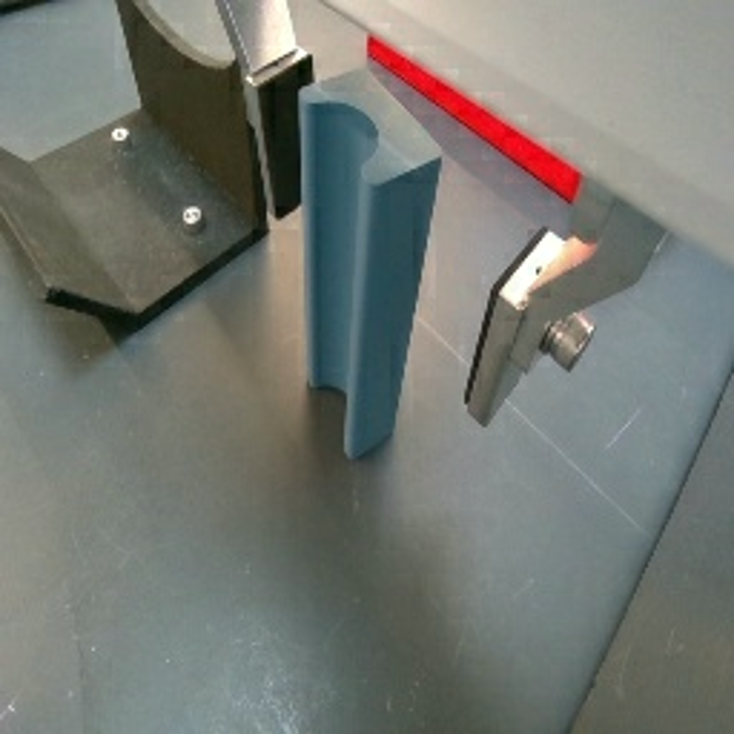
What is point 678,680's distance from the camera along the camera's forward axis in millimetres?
129

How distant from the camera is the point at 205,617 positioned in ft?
0.499

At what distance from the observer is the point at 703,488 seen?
0.562 ft

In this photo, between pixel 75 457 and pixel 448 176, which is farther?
pixel 448 176

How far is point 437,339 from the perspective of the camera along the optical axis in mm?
217

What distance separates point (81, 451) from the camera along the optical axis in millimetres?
178

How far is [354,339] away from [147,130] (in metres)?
0.209

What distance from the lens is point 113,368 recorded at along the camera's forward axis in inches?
7.77

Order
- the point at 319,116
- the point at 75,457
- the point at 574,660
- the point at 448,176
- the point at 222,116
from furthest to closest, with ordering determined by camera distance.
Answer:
1. the point at 448,176
2. the point at 222,116
3. the point at 75,457
4. the point at 574,660
5. the point at 319,116

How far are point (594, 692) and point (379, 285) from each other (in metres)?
0.117

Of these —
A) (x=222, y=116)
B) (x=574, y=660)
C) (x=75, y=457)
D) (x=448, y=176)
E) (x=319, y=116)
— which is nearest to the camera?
(x=319, y=116)

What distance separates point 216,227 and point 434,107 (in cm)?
17.5

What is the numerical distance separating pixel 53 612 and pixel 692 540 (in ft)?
0.733

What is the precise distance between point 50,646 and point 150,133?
218mm

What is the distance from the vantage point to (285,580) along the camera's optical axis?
0.523 feet

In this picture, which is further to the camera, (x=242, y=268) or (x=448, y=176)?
(x=448, y=176)

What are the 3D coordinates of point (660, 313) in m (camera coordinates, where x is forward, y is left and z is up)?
(0.234, -0.160, 0.021)

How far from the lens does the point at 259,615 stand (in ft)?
0.504

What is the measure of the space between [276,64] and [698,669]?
0.189 meters

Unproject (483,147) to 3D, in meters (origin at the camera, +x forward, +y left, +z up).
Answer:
(0.297, -0.083, 0.110)

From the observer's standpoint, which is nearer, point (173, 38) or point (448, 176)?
point (173, 38)

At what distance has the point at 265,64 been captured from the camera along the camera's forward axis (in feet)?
0.470

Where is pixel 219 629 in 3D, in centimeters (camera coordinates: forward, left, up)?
(15.0, 4.7, -6.7)
